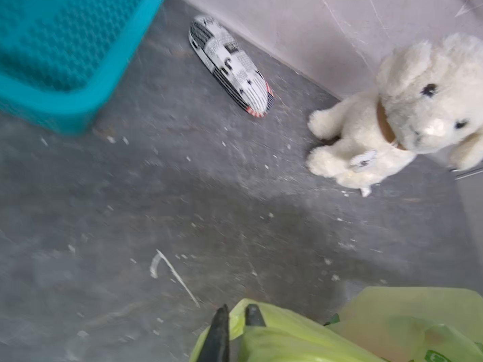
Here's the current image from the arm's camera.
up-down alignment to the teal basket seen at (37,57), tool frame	up 10.0 cm
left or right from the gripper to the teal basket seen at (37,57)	left
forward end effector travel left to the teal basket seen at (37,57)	21.1 cm
